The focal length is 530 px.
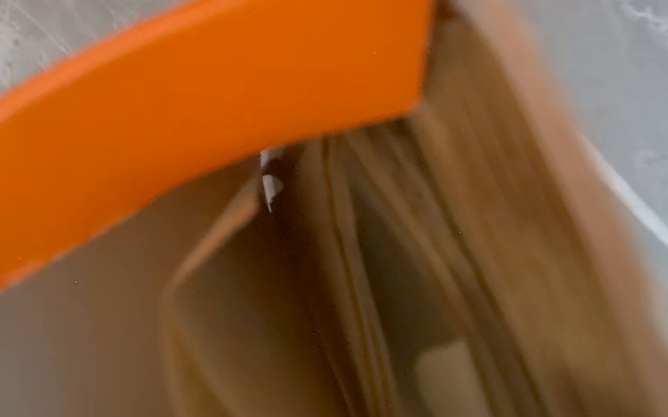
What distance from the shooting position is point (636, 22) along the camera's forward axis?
125 millimetres

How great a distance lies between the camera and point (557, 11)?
128 millimetres

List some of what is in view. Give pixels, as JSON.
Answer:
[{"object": "filters", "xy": [438, 342]}]

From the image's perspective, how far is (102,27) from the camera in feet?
0.53

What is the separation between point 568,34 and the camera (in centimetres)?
12.8

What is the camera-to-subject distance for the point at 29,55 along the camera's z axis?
17.1 cm
